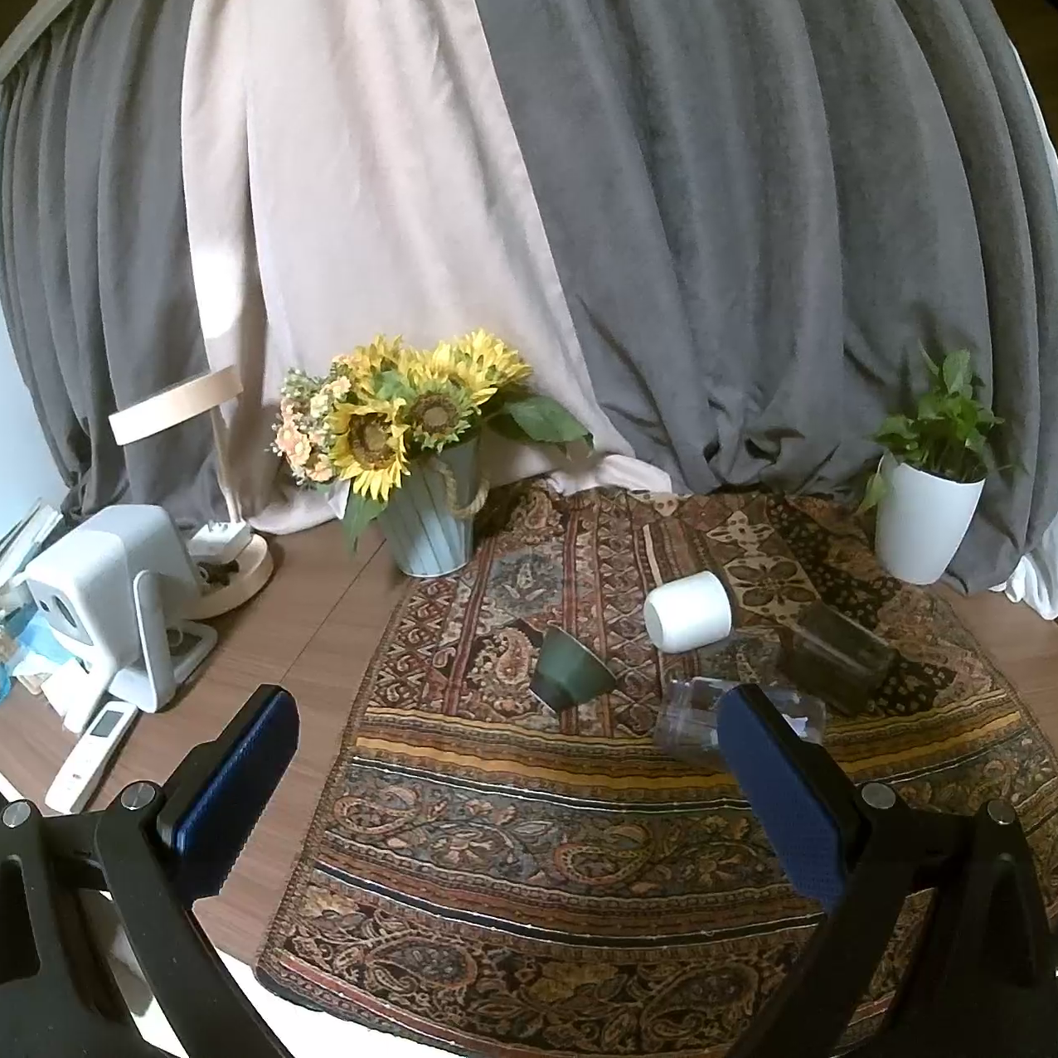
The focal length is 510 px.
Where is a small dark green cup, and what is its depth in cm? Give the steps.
Position in the image: (570, 667)
Edges: (539, 649), (591, 701)
Apparent size = √((591 - 539)² + (701 - 649)²) = 74 px
Actual size ≈ 6.1 cm
Depth = focal length · actual size / apparent size = 510 · 6.1 / 74 = 42.0 cm
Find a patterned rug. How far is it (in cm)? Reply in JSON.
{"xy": [597, 818], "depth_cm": 31.9}
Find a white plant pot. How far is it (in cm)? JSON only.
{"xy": [926, 528], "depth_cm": 43.1}
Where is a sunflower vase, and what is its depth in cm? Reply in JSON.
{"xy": [431, 520], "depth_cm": 55.7}
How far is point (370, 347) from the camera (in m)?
0.50
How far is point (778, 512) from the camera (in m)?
0.64
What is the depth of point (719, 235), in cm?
44.8
